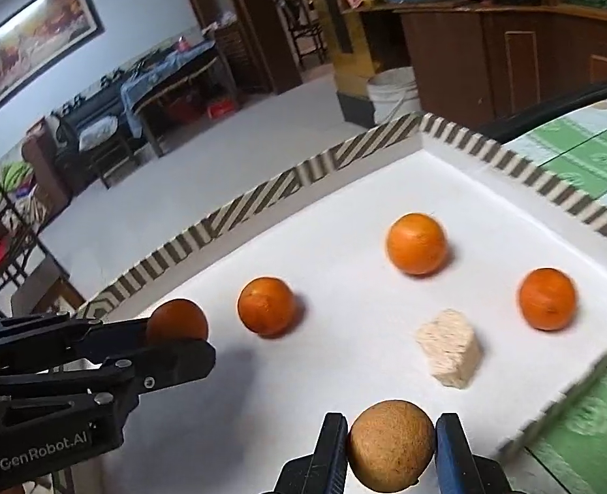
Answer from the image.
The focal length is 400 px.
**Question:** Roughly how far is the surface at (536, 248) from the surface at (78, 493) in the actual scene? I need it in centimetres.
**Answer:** 29.9

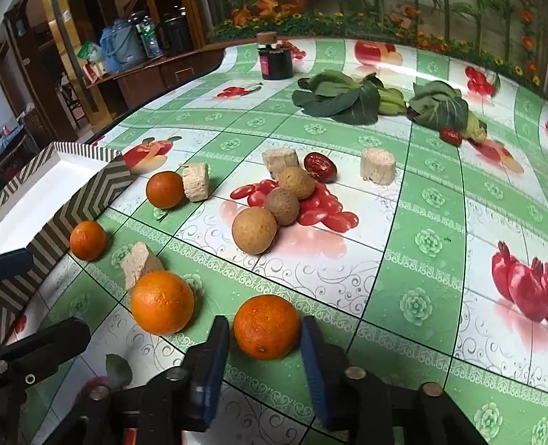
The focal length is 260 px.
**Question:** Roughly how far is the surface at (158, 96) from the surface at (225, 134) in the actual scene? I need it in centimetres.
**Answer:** 28.0

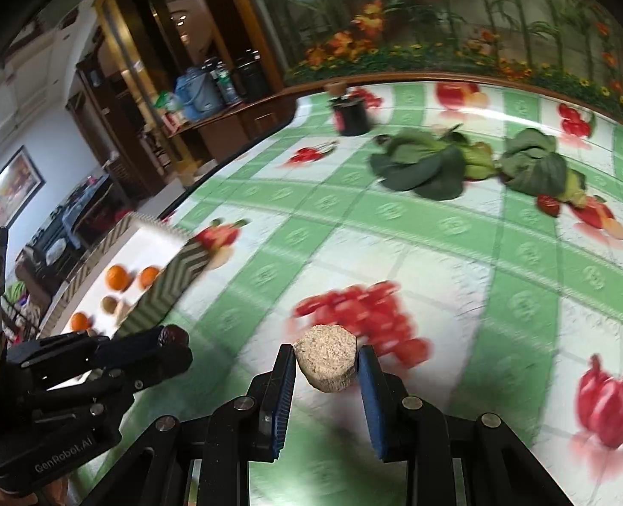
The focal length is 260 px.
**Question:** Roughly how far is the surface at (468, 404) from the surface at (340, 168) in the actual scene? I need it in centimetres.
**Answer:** 28.4

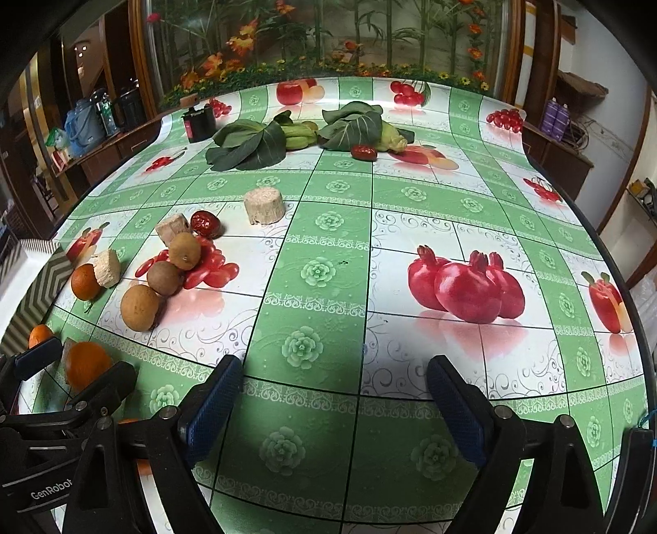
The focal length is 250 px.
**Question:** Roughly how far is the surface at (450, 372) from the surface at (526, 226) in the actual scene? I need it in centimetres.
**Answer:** 19.8

